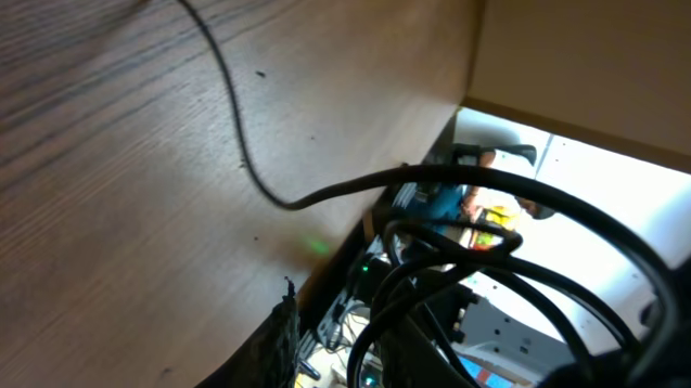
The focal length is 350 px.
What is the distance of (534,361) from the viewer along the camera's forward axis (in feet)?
1.174

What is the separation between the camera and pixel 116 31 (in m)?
0.155

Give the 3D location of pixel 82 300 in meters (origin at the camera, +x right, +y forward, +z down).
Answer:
(-0.139, 0.184, 0.056)

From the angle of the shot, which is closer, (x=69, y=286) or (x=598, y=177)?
(x=69, y=286)

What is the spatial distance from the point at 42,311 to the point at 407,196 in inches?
18.97

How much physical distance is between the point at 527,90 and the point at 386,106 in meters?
0.464

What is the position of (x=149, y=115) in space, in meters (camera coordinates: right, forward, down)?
(-0.101, 0.181, -0.041)

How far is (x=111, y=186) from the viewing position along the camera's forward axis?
0.176 meters

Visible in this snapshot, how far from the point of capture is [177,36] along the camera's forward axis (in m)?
0.179

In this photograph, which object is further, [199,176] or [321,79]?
[321,79]

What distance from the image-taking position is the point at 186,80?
0.192m

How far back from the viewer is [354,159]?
1.331 ft

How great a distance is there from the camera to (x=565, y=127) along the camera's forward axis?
739 mm

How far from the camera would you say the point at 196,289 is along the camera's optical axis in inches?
10.12

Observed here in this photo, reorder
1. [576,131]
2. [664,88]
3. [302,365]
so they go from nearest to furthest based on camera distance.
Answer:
1. [302,365]
2. [664,88]
3. [576,131]

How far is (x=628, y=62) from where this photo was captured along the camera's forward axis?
1.997 ft

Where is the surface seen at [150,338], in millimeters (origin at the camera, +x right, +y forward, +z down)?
(-131, 234, 97)

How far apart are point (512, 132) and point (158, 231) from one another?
247.1 cm

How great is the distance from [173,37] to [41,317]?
15.2 centimetres

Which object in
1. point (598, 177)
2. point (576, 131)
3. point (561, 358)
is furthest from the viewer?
point (598, 177)

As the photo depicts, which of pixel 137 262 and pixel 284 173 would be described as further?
pixel 284 173

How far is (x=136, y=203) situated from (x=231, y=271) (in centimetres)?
11.0

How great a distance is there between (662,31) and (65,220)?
0.799m
